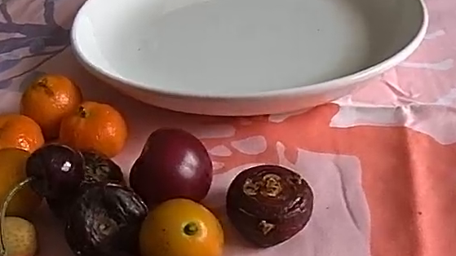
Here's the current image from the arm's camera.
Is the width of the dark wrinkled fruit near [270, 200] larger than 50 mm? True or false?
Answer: False.
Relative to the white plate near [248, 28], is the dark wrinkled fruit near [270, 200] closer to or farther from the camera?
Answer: Closer.
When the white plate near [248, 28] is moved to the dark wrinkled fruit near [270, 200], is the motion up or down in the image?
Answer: Down.
